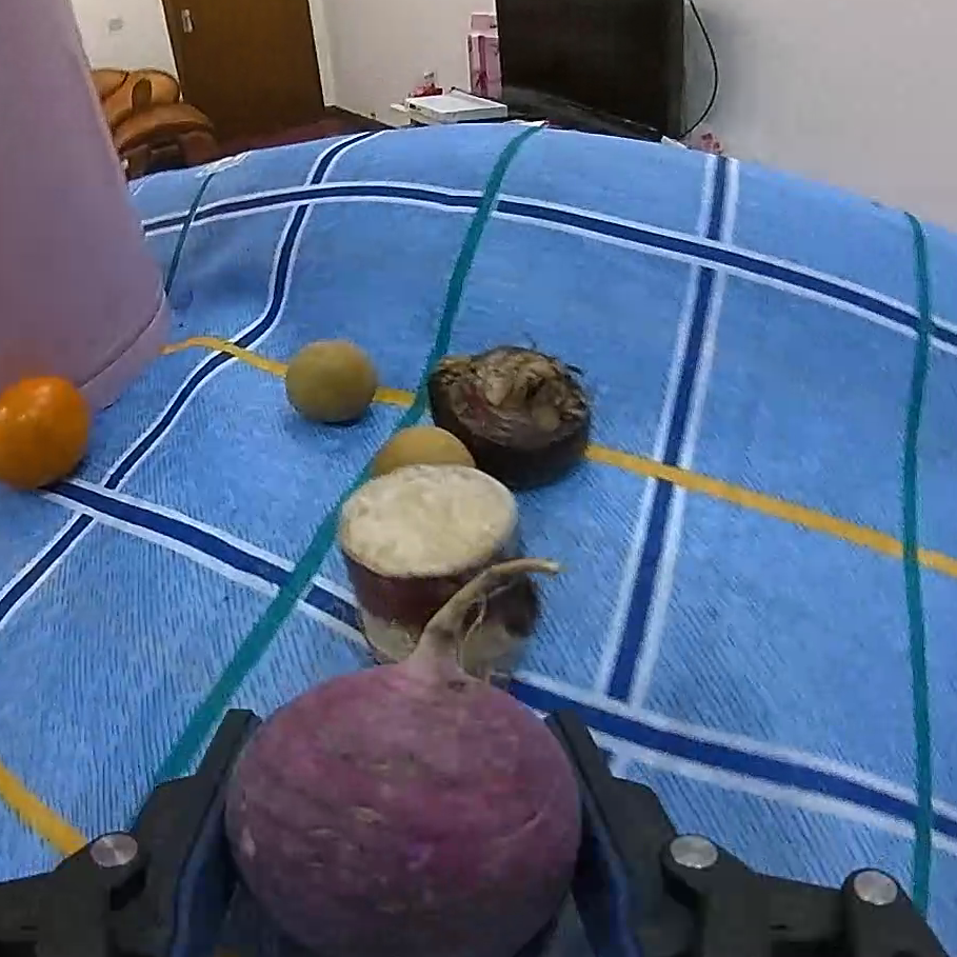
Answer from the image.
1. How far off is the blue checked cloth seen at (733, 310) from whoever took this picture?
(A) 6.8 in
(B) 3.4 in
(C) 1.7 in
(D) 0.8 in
(A)
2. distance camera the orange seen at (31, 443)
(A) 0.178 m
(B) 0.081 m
(A)
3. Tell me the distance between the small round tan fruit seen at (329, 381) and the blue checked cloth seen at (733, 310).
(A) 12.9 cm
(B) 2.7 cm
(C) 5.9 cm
(A)
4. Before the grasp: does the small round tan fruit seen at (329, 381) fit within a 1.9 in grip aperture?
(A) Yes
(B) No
(A)
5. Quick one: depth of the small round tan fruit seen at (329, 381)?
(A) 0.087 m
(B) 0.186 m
(B)
